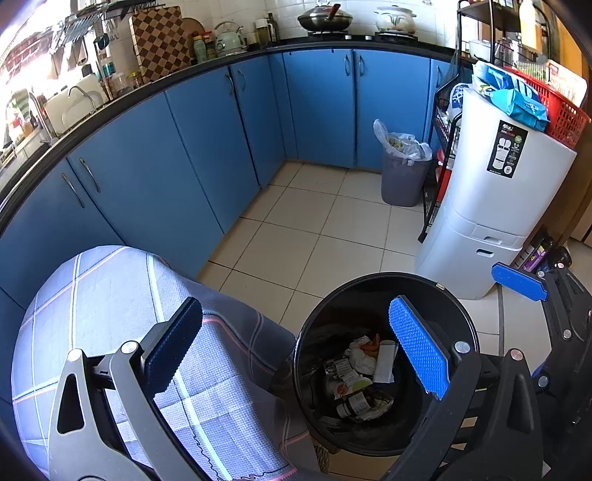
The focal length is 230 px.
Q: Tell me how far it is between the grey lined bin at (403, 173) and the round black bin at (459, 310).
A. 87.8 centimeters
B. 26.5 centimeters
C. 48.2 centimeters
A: A. 87.8 centimeters
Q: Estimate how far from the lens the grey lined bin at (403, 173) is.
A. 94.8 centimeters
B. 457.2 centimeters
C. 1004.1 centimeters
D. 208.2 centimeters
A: A. 94.8 centimeters
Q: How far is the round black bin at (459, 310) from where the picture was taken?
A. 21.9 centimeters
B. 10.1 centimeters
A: A. 21.9 centimeters
